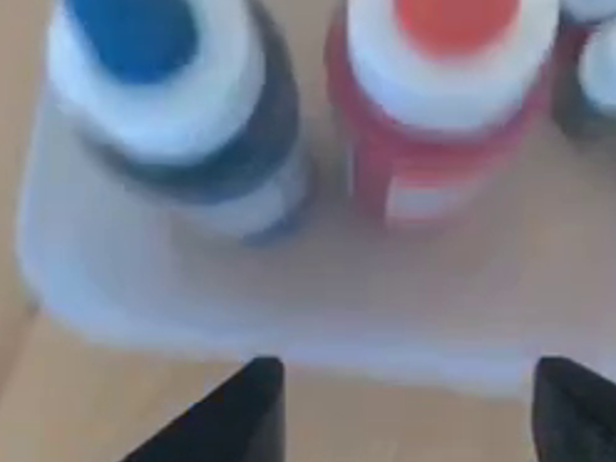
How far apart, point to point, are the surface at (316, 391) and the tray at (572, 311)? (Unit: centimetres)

6.5 cm

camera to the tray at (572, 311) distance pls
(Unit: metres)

0.192 m

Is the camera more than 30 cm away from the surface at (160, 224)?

no

